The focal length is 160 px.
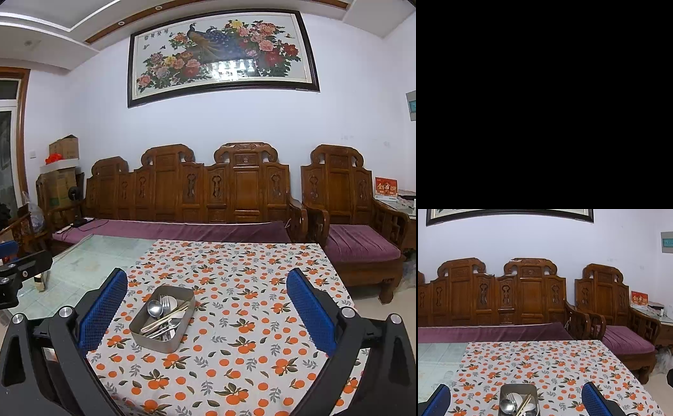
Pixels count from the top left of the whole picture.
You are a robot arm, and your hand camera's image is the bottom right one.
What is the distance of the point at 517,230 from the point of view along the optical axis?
1.508 m

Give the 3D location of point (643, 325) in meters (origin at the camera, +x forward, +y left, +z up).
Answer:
(1.496, -1.041, -0.086)

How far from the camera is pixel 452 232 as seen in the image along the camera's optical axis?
1375 millimetres

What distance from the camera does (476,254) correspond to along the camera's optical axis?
1.489 m

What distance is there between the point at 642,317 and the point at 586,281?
27.86 inches

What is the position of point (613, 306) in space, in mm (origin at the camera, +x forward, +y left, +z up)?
(1762, -775, 93)

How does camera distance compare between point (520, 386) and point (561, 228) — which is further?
point (561, 228)

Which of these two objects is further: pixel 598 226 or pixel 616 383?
pixel 598 226

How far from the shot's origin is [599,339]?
117.5 centimetres

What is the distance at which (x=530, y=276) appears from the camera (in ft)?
5.252

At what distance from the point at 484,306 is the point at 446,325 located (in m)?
0.443

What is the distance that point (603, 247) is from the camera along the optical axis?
1690mm

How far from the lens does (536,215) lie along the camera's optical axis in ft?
4.927

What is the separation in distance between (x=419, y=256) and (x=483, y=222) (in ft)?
2.627

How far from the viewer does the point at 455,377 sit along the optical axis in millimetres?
578

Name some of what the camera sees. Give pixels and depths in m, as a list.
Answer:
- orange-print tablecloth [543,365]: 0.735 m
- spoon [507,407]: 0.425 m

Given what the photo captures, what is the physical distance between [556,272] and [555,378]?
121.3cm

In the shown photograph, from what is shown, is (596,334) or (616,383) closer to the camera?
(616,383)
